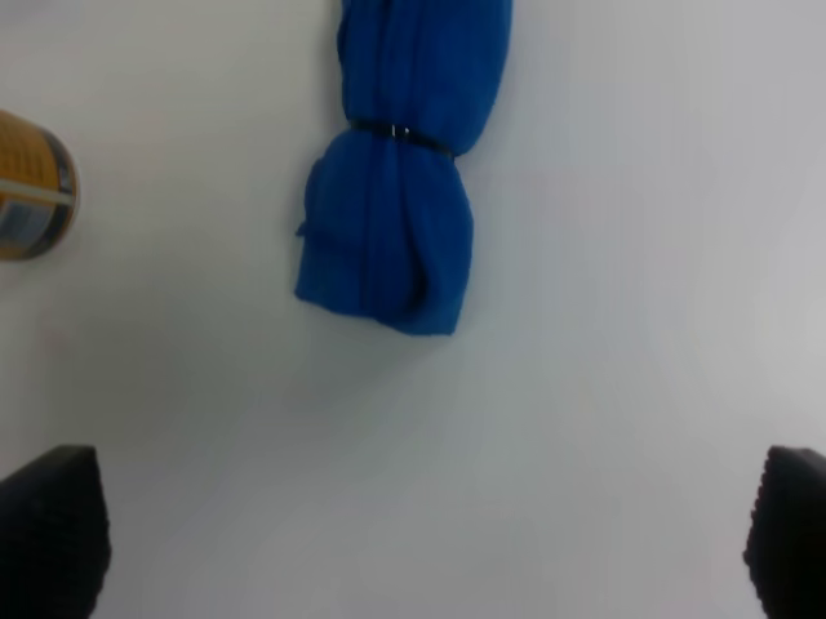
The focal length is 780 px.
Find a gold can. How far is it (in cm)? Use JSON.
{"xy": [39, 174], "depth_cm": 33.1}
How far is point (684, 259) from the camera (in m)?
0.325
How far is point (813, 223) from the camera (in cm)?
31.7
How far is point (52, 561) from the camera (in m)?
0.102
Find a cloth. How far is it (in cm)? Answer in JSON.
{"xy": [385, 231], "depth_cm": 29.1}
